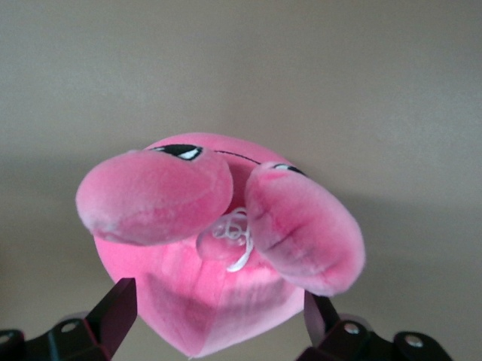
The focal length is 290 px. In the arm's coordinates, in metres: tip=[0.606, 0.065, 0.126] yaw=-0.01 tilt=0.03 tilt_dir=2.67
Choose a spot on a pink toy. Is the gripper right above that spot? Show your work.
Pink toy: at (223, 232)
Where the gripper would land: (223, 287)
Gap right in the picture ~ 0.004 m
Gap up in the picture ~ 0.041 m
Picture right, in the arm's axes = (cos(yaw), sin(yaw)) = (cos(-0.01), sin(-0.01)) = (1.000, -0.010)
Picture up, in the arm's axes = (-sin(yaw), cos(yaw)) = (0.010, 1.000)
Move = gap right * picture right + gap up * picture up = 0.004 * (1.000, -0.010) + 0.041 * (0.010, 1.000) = (0.004, 0.041) m
New position = tip + move = (0.606, 0.065) + (0.004, 0.041) = (0.610, 0.106) m
Length of the move = sqrt(0.004**2 + 0.041**2) = 0.041 m
Lined up (within 0.02 m)? 0.041 >= 0.02, so no
